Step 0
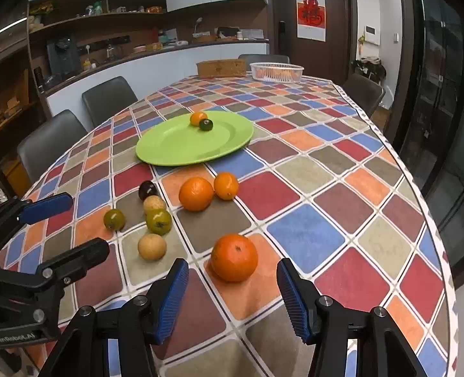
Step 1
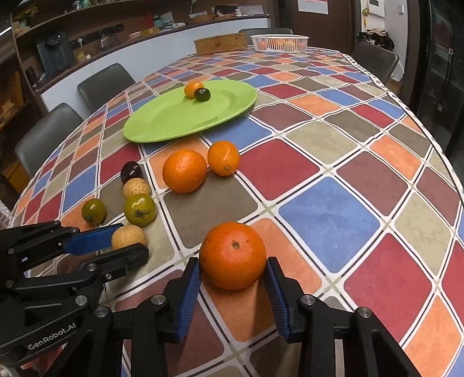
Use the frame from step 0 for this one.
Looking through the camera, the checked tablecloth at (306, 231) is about 19.7 cm away.
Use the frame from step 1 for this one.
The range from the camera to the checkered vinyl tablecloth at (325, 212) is 14.4 cm.
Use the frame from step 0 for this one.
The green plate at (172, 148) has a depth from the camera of 34.1 cm.
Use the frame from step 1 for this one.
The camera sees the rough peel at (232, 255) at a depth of 10.0 cm.
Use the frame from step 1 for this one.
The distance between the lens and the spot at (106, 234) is 13.4 cm.
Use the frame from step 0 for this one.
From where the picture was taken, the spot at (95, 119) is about 89.1 cm away.
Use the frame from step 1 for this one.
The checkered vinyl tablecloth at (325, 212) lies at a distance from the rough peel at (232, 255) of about 8.8 cm.
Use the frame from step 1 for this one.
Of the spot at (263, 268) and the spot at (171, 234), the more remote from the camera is the spot at (171, 234).
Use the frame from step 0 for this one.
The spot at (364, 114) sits 49.1 cm from the camera.
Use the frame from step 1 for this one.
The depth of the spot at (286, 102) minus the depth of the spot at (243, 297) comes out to 17.5 cm.
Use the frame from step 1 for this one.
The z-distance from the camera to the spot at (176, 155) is 16.2 cm.
